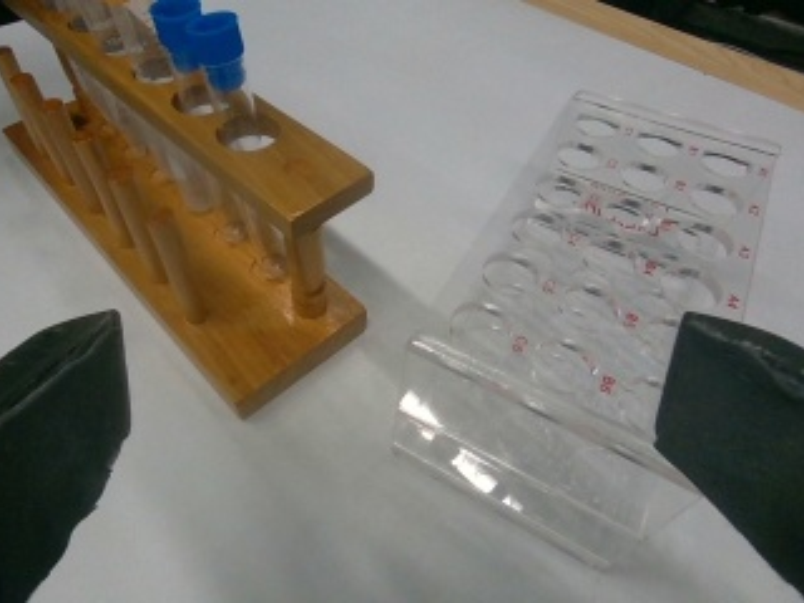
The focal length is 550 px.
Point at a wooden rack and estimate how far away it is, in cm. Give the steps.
Location: (257, 327)
Endpoints: (85, 33), (345, 342)
Apparent span = sqrt((345 - 85)**2 + (342 - 33)**2) = 404 px
Physical span ~ 17.5 cm
Distance = focal length * physical span / apparent span = 550 * 17.5 / 404 = 23.8 cm
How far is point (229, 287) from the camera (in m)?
0.237
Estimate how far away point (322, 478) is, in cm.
19.9
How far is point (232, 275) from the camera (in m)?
0.242
